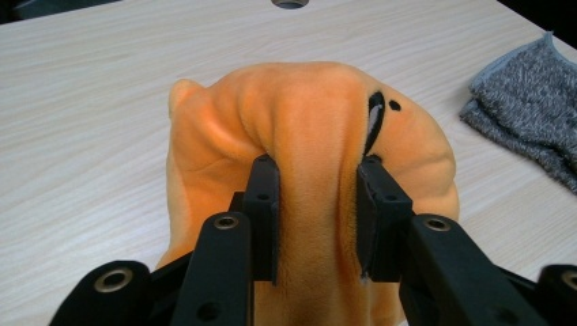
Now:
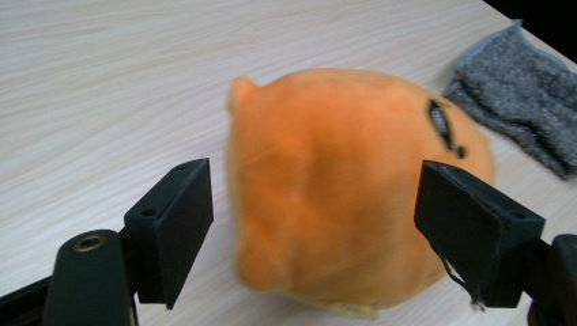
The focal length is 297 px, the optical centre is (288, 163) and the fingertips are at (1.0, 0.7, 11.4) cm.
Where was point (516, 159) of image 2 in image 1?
[539, 185]
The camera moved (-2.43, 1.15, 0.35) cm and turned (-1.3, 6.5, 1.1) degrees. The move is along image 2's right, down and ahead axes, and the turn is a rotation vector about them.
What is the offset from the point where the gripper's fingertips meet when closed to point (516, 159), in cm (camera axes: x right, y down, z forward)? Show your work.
Match in image 1: (539, 185)
Lens distortion: small
Without the rotation = (539, 185) rotated by (1.3, -6.5, -1.1) degrees = (486, 173)
Shift in x = 486 − 516 = -30 px
Pixels from centre = 486 − 288 = 198 px
Depth = (focal length × move right − pixels from centre × move ahead) / shift = (297 × (-2.43) − 198 × 0.35) / (-30) = (-721.71 − 69.3) / (-30) = -791.01 / (-30) = 26.4 cm
Right of the camera ≈ 20.5 cm
Down from the camera ≈ -0.3 cm
From the fingertips = (right, down, depth) − fingertips = (20.5, -0.3, 26.4) − (1.0, 0.7, 11.4) = (19.5, -1.0, 15.0) cm
Is that point where the fingertips would close? no
